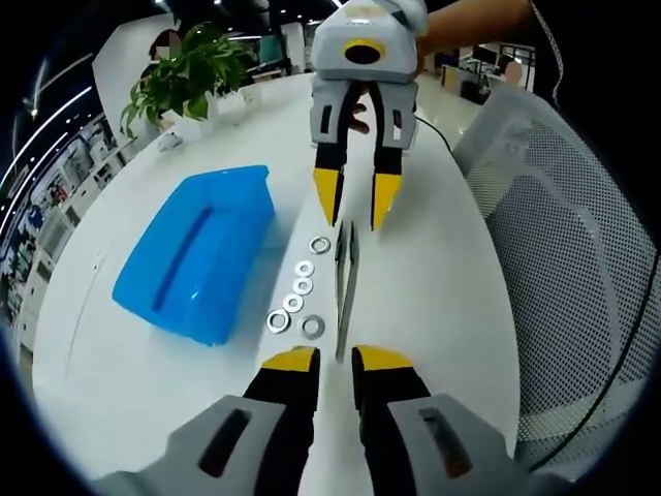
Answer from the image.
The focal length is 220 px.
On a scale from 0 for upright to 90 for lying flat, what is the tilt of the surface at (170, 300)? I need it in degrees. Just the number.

88

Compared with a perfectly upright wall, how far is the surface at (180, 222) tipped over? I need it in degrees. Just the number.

7

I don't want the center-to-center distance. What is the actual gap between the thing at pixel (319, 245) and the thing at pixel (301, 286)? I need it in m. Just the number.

0.026

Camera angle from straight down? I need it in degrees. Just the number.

39

